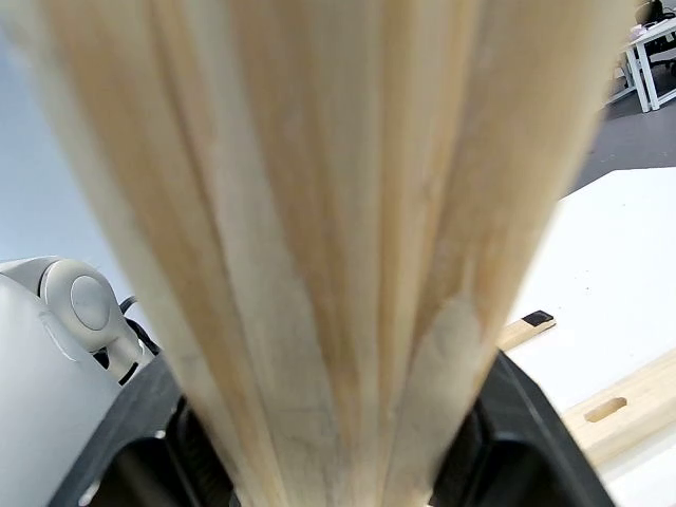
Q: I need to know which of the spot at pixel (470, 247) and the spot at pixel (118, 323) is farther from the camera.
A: spot at pixel (118, 323)
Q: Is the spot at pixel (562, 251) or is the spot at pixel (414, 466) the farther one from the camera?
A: spot at pixel (562, 251)
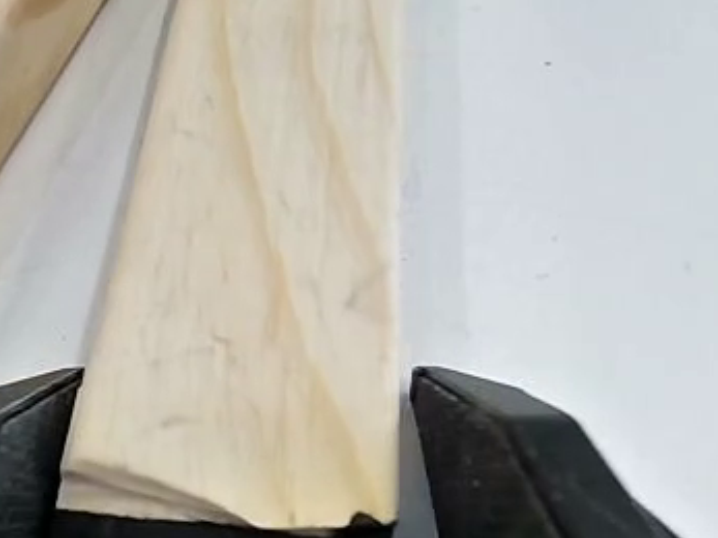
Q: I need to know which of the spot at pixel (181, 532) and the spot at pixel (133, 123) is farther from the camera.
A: spot at pixel (133, 123)
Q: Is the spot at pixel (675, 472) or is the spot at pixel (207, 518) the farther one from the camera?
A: spot at pixel (675, 472)
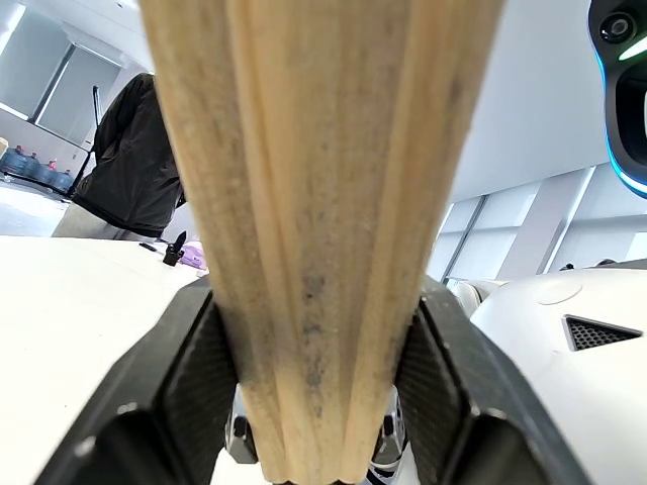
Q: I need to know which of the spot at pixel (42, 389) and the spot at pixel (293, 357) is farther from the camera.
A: spot at pixel (42, 389)
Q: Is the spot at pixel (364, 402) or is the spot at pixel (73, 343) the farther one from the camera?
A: spot at pixel (73, 343)
